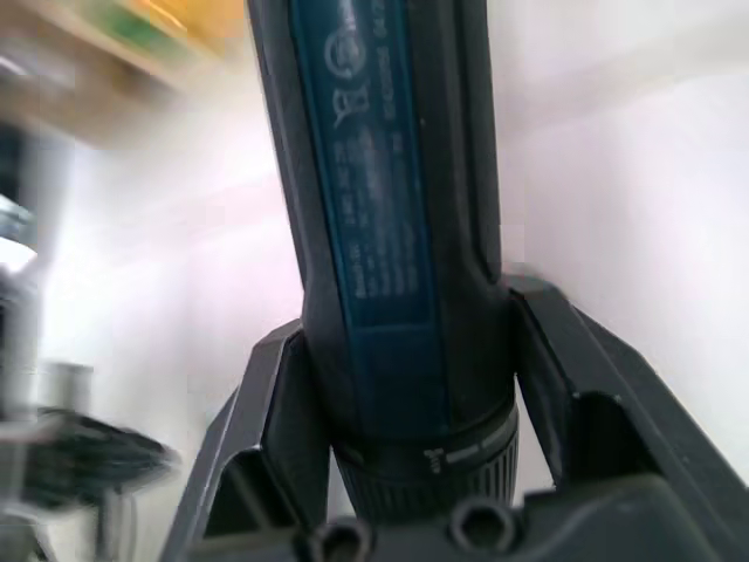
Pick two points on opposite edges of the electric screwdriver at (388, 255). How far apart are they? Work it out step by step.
True size ~ 3.1 cm
Edges: (298, 263), (500, 247)
Size in pixels = sqrt((500 - 298)**2 + (263 - 247)**2) = 203 px
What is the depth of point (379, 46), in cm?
5.8
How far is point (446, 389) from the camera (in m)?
0.070
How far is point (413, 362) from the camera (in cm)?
6.9
